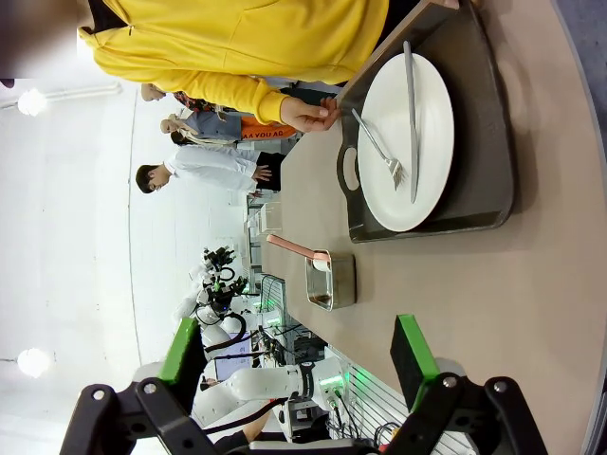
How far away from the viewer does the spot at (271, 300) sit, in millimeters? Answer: About 2676 millimeters from the camera.
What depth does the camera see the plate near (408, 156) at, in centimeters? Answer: Close to 47.3 centimeters.
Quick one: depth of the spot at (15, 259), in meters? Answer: I'd estimate 3.423 meters.
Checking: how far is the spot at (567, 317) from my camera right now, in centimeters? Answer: Its depth is about 24.2 centimeters.
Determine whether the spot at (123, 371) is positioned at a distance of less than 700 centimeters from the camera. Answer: yep
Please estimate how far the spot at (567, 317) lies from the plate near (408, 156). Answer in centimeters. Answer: approx 31.1 centimeters
